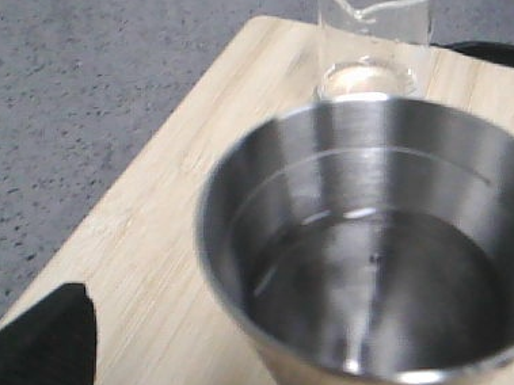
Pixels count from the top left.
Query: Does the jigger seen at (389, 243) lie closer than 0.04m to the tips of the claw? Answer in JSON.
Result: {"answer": true}
